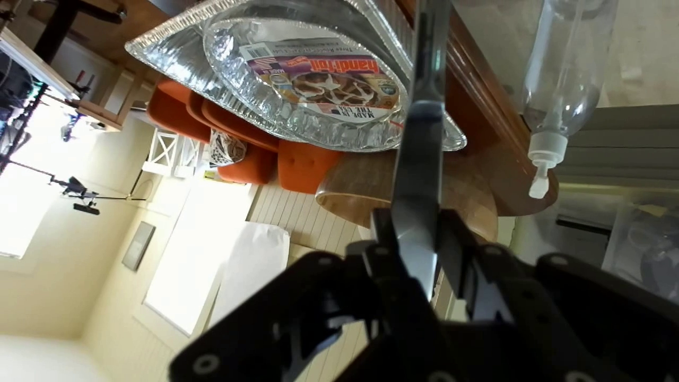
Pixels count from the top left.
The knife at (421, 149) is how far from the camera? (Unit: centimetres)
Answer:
17.1
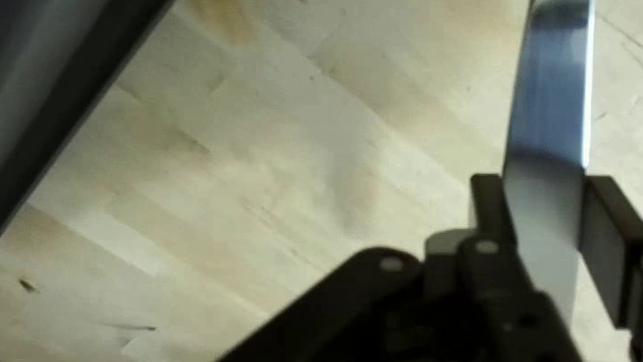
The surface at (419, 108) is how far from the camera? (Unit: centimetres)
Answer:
27.3
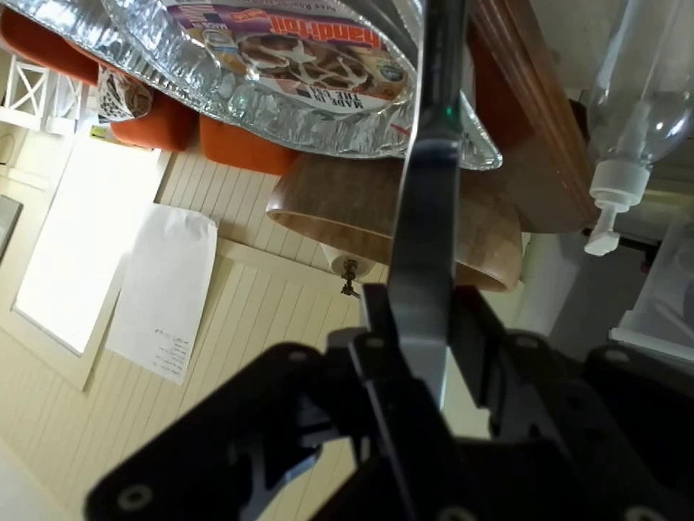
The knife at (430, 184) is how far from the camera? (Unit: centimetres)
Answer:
17.4
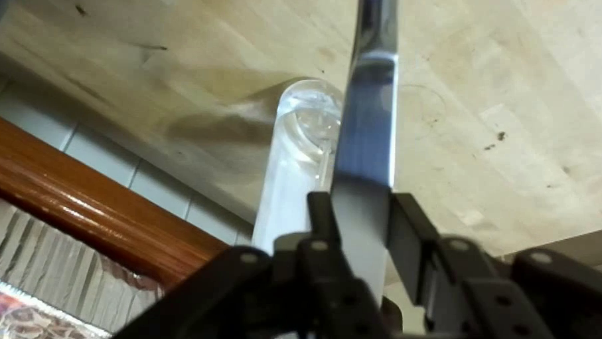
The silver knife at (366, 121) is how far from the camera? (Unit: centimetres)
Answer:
15.4
